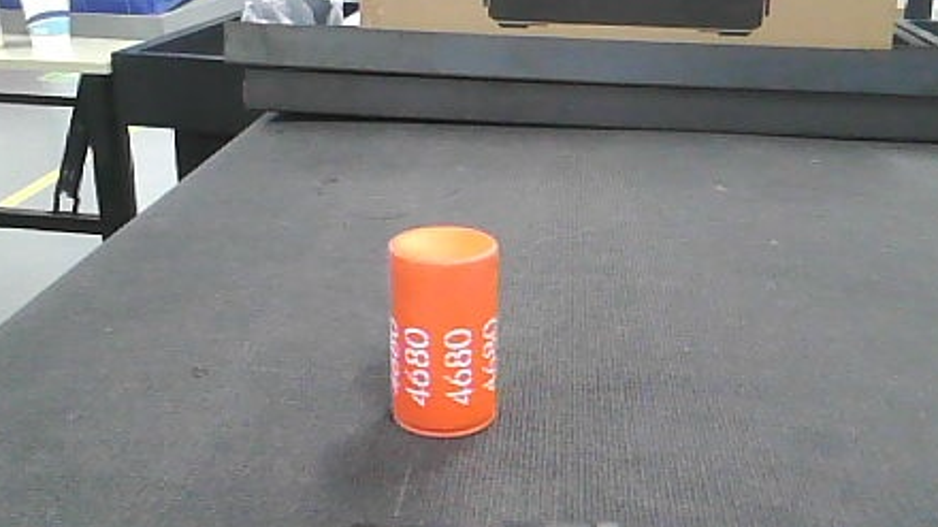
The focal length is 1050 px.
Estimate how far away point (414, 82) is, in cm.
93.9
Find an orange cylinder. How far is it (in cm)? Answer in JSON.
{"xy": [442, 267], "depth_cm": 41.2}
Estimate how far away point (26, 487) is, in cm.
40.7
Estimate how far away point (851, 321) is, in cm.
56.5
